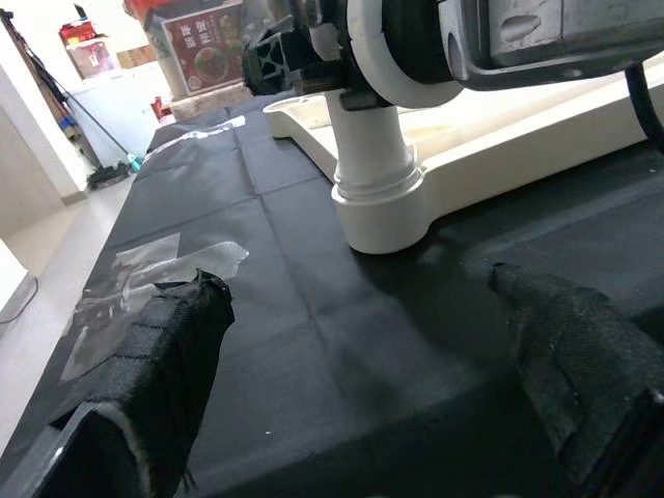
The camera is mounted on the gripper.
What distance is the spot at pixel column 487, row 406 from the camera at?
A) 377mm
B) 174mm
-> B
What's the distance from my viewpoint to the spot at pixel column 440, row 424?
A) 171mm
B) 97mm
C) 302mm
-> A
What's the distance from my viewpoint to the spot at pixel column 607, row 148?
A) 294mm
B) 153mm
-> A
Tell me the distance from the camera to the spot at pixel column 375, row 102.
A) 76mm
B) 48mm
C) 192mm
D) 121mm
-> C
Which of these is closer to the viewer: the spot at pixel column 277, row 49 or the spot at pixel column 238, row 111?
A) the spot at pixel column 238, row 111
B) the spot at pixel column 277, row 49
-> B
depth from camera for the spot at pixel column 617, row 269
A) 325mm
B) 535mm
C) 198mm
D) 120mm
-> C
